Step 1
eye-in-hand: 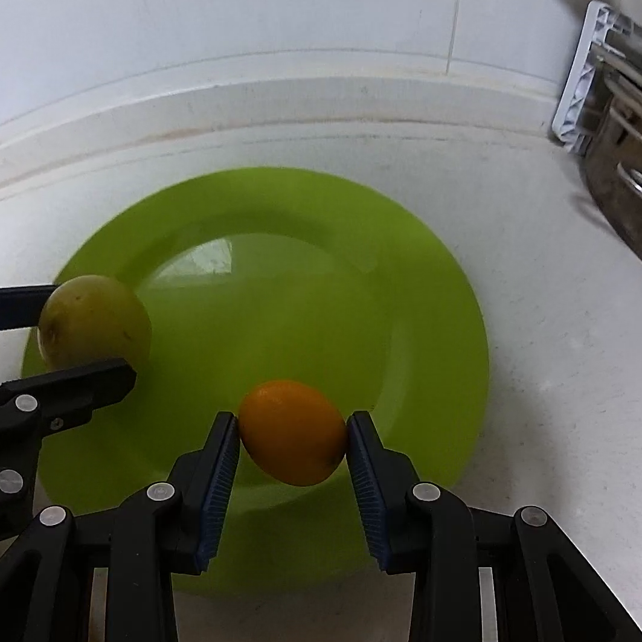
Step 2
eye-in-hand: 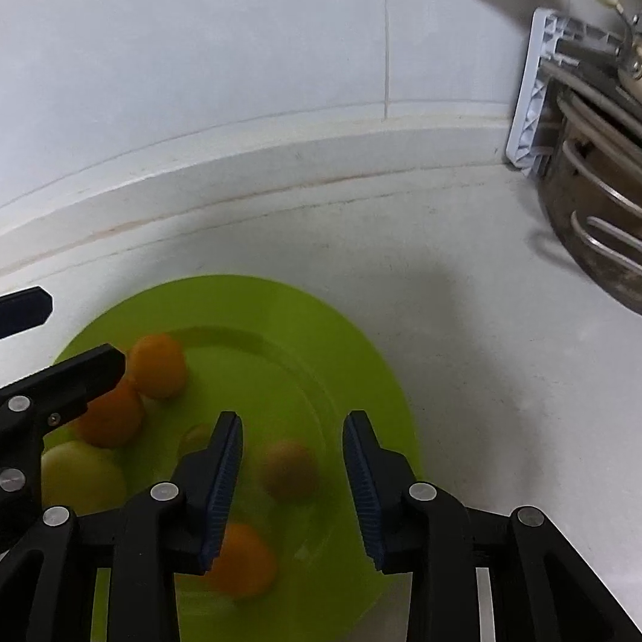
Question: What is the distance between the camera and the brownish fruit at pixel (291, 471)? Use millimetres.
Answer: 151

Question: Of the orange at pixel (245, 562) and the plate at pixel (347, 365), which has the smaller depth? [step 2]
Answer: orange

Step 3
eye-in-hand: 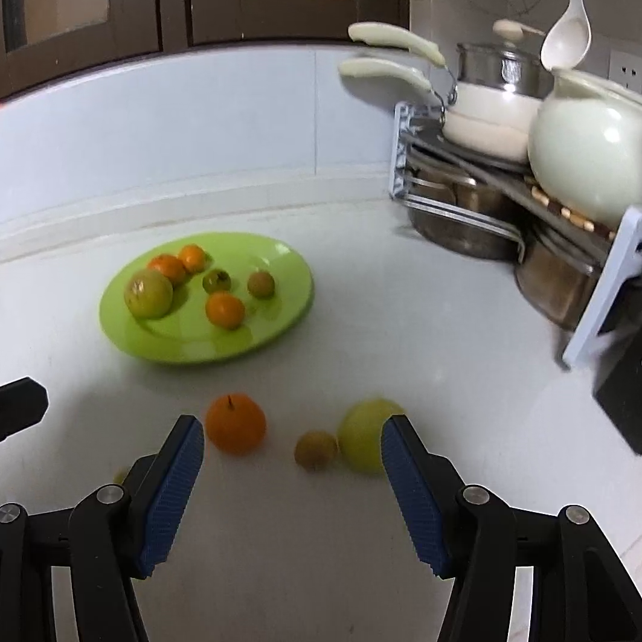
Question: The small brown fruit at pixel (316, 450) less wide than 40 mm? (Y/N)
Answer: Y

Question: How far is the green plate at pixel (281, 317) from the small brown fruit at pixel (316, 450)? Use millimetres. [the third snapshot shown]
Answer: 137

